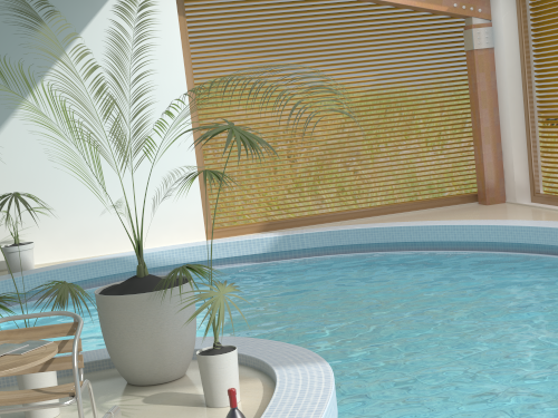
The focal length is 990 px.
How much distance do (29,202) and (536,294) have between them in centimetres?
689

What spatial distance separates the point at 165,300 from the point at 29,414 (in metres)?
1.09

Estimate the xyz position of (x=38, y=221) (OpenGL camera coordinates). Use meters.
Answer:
(-3.14, -0.16, -13.01)

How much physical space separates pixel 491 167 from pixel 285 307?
5343 mm

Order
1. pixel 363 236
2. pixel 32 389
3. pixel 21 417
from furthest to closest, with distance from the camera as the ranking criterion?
pixel 363 236 > pixel 21 417 > pixel 32 389

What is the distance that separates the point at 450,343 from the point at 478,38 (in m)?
7.15

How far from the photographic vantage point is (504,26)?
533 inches

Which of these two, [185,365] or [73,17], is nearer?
[185,365]

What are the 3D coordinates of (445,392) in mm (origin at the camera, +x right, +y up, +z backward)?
(1101, -1215, -6459)

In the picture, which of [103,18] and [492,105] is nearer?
[103,18]

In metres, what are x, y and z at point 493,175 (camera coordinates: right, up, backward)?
(3.05, 0.47, -14.02)

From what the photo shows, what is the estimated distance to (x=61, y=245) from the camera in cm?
1310

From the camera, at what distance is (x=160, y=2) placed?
43.1 ft

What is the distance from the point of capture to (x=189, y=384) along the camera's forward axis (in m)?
6.45

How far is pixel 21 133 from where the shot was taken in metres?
12.9

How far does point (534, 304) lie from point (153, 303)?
3876mm

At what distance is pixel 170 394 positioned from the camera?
247 inches

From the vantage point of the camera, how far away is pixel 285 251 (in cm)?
1286

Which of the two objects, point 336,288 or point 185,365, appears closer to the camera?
point 185,365

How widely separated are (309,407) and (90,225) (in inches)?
325

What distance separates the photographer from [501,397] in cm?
623

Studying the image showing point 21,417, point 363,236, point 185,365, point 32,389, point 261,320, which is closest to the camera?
point 32,389

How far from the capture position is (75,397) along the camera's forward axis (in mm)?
5129
